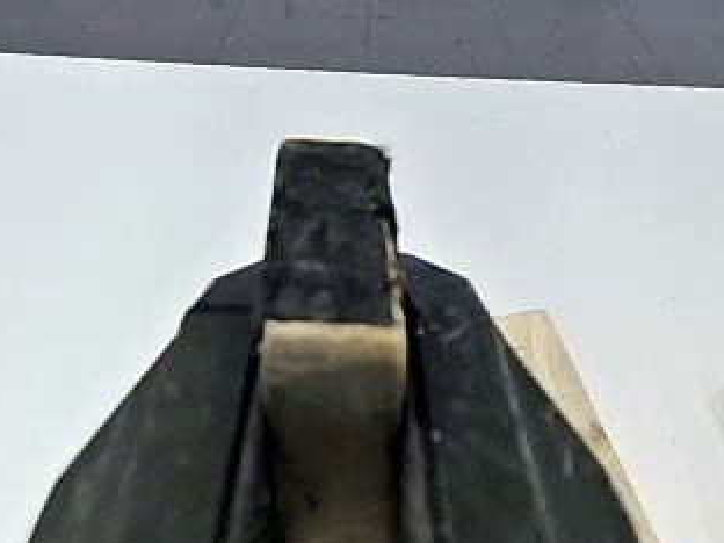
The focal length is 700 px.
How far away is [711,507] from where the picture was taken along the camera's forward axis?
0.688 feet

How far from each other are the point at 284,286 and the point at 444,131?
1.062 ft

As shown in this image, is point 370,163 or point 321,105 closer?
point 370,163

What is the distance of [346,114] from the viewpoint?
1.265 feet

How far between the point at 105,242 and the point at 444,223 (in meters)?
0.146

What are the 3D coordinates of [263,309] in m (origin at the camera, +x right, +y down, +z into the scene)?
(-0.009, 0.003, 0.064)

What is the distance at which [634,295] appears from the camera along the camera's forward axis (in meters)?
0.281

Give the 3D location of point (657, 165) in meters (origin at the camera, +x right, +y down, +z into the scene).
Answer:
(0.151, -0.054, 0.358)

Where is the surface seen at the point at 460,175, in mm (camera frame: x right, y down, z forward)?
(49, -48, 344)

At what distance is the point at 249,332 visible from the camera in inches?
2.93

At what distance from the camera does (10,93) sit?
0.388m

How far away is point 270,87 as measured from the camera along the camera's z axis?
40.8 centimetres

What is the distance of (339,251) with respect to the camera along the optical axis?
2.75 inches

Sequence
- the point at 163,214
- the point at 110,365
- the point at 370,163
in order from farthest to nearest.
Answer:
the point at 163,214
the point at 110,365
the point at 370,163

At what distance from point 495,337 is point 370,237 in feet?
0.056

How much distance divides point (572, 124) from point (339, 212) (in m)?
0.342

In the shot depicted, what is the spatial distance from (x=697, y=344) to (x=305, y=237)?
0.231 m

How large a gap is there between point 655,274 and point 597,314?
0.132 feet

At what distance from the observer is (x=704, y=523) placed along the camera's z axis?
20.6 centimetres

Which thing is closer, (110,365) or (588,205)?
(110,365)

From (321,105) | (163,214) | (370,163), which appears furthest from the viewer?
(321,105)

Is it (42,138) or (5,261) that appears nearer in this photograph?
(5,261)

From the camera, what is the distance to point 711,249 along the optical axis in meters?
0.306
